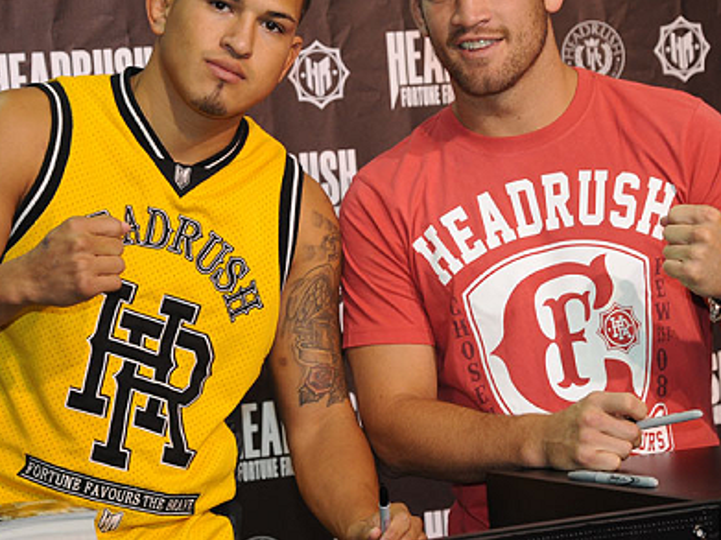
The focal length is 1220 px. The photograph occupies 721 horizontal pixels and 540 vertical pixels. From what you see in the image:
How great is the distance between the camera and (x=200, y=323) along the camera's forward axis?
2362 millimetres

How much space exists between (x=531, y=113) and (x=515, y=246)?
31 centimetres

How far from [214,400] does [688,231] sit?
0.98 meters

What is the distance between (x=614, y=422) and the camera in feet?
6.18

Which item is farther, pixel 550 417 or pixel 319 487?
pixel 319 487

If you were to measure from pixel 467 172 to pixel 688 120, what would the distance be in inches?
18.1

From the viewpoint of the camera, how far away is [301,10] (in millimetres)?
2480

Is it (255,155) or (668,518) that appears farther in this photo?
(255,155)

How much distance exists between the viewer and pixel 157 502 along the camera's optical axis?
2.30 metres

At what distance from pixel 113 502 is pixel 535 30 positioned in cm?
126

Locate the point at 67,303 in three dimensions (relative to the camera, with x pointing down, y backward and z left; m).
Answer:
(0.05, -1.91, 0.46)

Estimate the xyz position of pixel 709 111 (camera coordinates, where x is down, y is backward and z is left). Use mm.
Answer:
(-326, -2504, -716)

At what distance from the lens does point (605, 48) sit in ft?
11.2

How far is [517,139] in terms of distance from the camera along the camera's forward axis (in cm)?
251

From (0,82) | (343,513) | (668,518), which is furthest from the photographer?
(0,82)

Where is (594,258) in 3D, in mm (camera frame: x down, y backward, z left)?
(-22, -2381, -457)

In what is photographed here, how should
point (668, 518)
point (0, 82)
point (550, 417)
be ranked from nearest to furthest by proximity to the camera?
point (668, 518) → point (550, 417) → point (0, 82)

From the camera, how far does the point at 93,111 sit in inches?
94.6

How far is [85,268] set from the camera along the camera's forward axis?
1.84 meters

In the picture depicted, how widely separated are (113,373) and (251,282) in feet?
1.08

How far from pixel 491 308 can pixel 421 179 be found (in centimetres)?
33

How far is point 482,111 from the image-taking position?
8.34 ft

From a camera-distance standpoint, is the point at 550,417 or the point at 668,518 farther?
the point at 550,417
